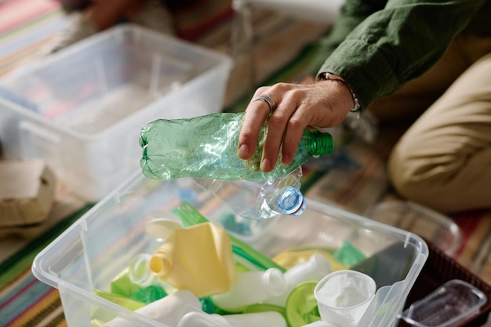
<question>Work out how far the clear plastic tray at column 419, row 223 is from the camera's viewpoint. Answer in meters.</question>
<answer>1.533m</answer>
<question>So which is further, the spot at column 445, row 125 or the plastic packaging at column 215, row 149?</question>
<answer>The spot at column 445, row 125</answer>
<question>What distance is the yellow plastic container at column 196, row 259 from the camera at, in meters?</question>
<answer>1.172m</answer>
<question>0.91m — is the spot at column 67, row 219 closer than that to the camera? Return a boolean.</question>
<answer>False</answer>
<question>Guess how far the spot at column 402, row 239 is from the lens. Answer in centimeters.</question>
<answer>124.0cm</answer>
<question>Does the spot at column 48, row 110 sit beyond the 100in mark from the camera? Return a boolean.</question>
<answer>False</answer>
